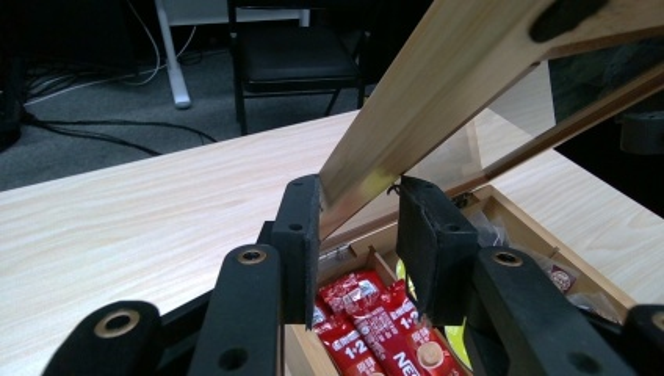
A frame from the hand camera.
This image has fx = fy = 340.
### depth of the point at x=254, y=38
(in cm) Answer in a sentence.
From the viewpoint of this photo, the point at x=254, y=38 is 123.1 cm away.

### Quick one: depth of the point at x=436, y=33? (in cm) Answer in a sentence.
The camera sees the point at x=436, y=33 at a depth of 6.7 cm.

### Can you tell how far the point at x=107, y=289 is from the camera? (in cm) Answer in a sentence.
From where the picture was taken, the point at x=107, y=289 is about 28.9 cm away.

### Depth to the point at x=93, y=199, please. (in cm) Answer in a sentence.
From the viewpoint of this photo, the point at x=93, y=199 is 35.8 cm away.

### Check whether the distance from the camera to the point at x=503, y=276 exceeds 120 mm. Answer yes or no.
No.

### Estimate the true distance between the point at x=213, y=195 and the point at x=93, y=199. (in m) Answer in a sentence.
The actual distance between the point at x=213, y=195 and the point at x=93, y=199 is close to 0.123 m.

